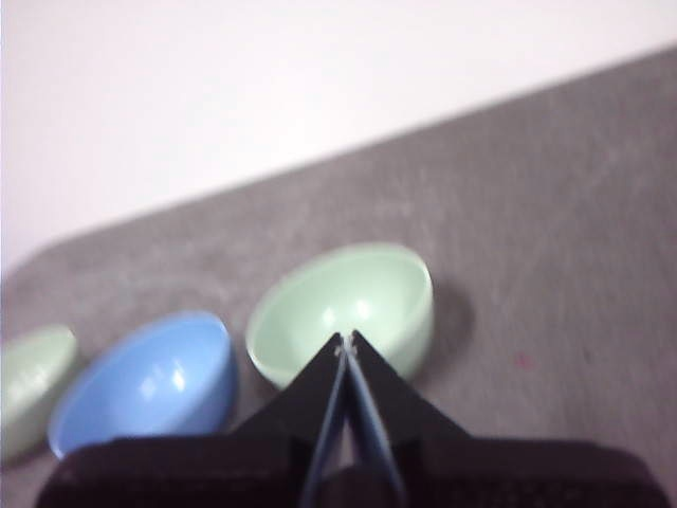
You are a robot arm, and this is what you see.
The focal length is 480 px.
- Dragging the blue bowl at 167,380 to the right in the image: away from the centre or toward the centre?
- toward the centre
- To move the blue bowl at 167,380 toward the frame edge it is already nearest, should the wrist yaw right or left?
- right
